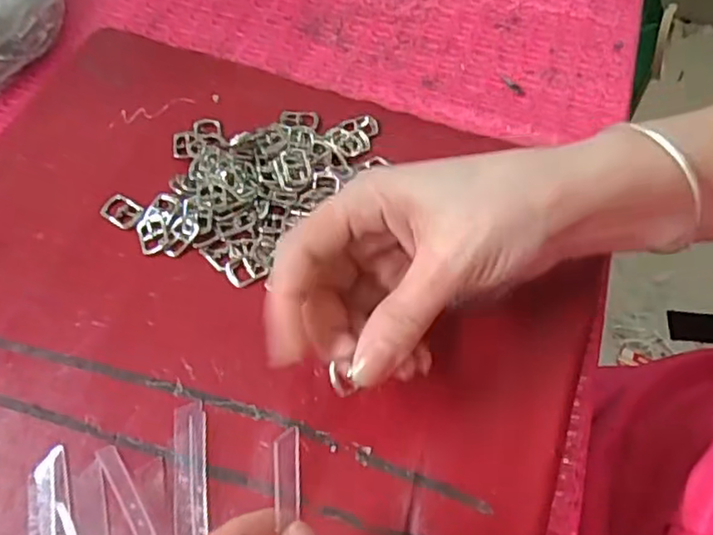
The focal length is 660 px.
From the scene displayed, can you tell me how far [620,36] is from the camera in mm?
416

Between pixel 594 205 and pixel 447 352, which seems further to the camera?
pixel 447 352

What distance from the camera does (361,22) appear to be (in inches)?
16.71

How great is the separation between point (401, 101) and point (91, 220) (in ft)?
0.60

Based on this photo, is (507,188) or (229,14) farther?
(229,14)

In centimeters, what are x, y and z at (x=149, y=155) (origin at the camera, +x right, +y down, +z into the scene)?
(-10.6, -5.7, 33.7)

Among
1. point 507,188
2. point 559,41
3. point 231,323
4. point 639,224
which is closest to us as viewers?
point 507,188

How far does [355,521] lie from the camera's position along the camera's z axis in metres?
0.25

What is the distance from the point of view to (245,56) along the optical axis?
40.3cm

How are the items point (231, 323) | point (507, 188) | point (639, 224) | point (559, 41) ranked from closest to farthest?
point (507, 188)
point (639, 224)
point (231, 323)
point (559, 41)

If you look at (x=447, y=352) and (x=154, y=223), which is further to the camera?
(x=154, y=223)

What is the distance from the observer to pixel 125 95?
359 mm

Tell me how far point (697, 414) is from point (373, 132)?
0.29 metres

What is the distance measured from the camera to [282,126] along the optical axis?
0.34 metres

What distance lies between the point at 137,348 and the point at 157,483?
60 millimetres

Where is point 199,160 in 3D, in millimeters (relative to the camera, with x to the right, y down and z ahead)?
(-78, -53, 325)

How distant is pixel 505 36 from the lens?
0.42 m

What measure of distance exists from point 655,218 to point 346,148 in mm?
152

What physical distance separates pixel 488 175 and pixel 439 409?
0.10 meters

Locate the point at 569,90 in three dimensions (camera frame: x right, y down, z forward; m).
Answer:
(0.127, -0.106, 0.392)

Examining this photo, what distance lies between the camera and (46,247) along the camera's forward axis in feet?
1.01

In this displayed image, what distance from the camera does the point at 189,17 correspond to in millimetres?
427

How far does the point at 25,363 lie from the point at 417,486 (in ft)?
0.56
